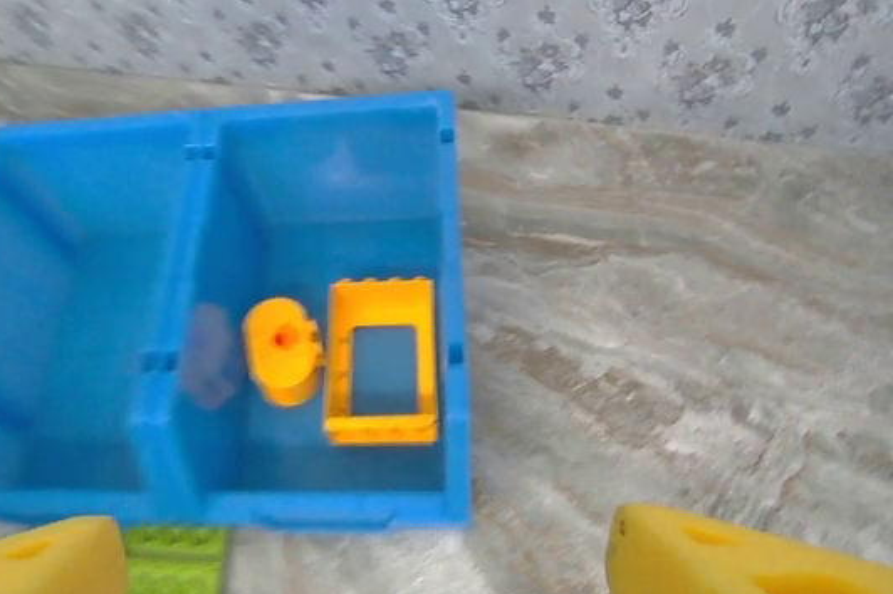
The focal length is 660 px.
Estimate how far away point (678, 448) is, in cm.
38.1
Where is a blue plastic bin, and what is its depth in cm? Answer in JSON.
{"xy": [71, 380], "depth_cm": 45.3}
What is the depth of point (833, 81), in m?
0.442
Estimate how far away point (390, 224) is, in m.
0.480
